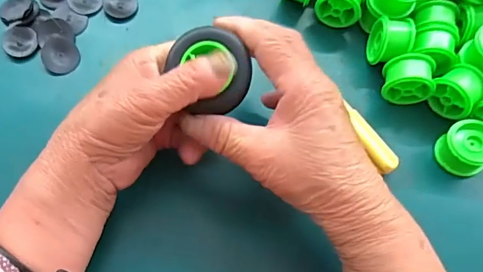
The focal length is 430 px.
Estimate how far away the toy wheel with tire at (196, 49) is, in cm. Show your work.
Edges: (163, 70), (252, 69)
Physical size ≈ 5.2 cm
Size in pixels = sqrt((252 - 163)^2 + (70 - 69)^2) = 89 px
Depth = focal length * physical size / size in pixels = 430 * 5.2 / 89 = 25.1 cm
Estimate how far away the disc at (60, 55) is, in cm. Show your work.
Edges: (60, 35), (60, 76)
Physical size ≈ 3.2 cm
Size in pixels = 76 - 35 = 41 px
Depth = focal length * physical size / size in pixels = 430 * 3.2 / 41 = 33.6 cm
